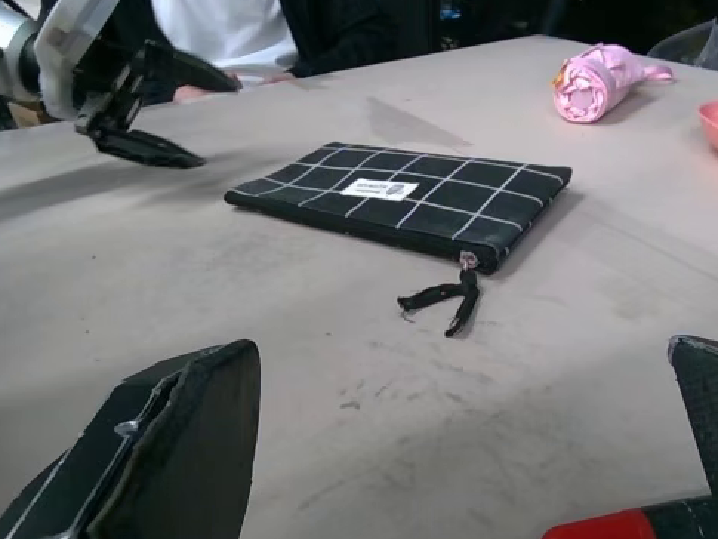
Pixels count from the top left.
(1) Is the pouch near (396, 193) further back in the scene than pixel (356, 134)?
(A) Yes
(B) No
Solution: (B) No
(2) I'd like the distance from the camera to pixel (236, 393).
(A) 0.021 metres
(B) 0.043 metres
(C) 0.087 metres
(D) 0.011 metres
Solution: (C) 0.087 metres
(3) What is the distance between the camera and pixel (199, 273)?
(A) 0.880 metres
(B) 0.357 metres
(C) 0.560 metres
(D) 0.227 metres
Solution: (B) 0.357 metres
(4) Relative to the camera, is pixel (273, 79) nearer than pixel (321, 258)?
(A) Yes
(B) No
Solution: (B) No
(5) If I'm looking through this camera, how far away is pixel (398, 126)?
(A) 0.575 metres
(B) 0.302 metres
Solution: (A) 0.575 metres
